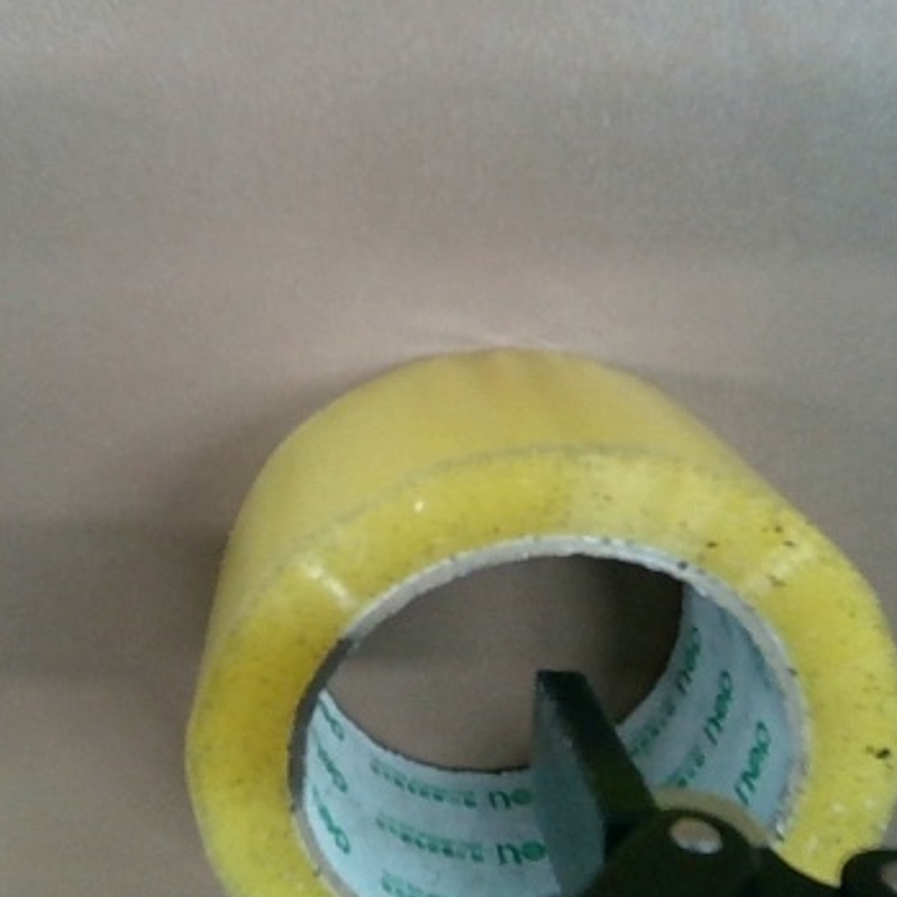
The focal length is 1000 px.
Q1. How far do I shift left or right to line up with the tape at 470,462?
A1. Maybe 31 mm to the right.

